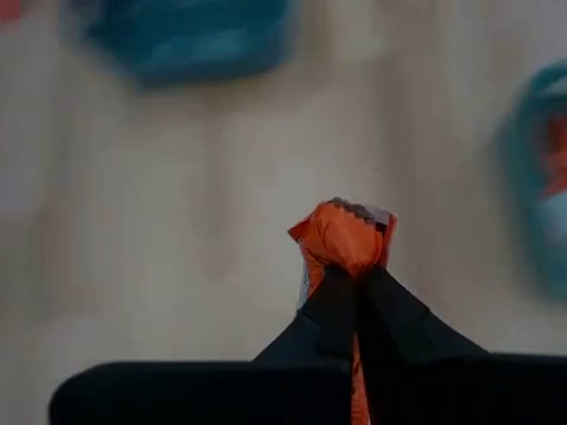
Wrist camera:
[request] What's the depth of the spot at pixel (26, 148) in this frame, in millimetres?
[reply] 303 mm
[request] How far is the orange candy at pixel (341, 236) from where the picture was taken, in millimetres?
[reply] 98 mm
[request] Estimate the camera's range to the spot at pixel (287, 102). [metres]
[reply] 0.299 m
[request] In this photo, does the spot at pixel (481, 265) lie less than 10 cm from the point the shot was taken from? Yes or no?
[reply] No
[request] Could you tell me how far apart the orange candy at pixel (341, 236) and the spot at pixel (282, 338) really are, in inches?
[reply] 1.5 in
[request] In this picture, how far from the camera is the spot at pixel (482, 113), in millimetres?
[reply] 283 mm
